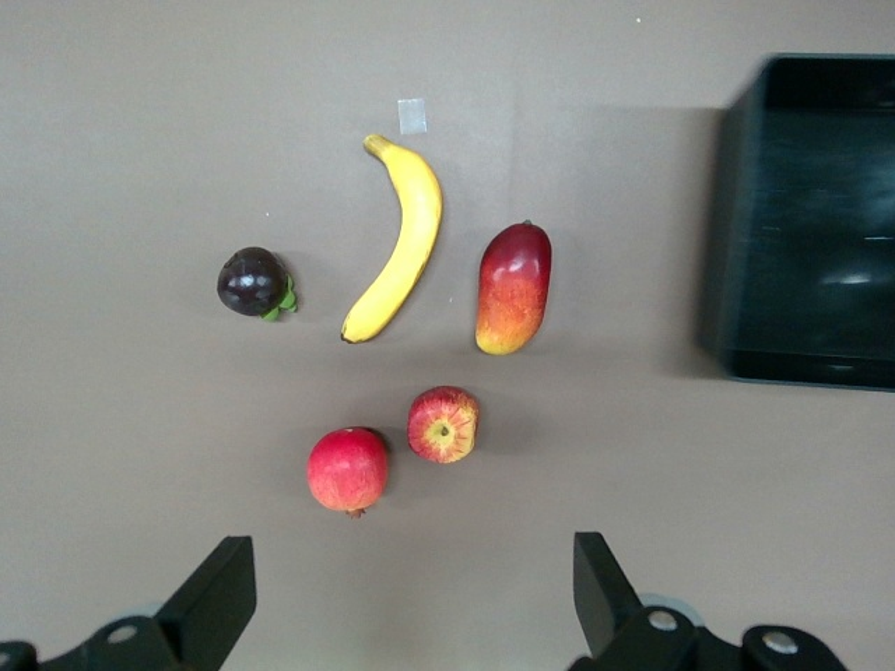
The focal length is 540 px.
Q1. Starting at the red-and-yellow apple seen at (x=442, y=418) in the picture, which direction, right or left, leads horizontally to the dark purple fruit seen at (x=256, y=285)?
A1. left

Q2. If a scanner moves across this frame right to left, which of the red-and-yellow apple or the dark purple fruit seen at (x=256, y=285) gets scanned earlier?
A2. the red-and-yellow apple

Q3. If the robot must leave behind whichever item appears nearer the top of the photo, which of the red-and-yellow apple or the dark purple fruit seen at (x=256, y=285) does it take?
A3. the red-and-yellow apple

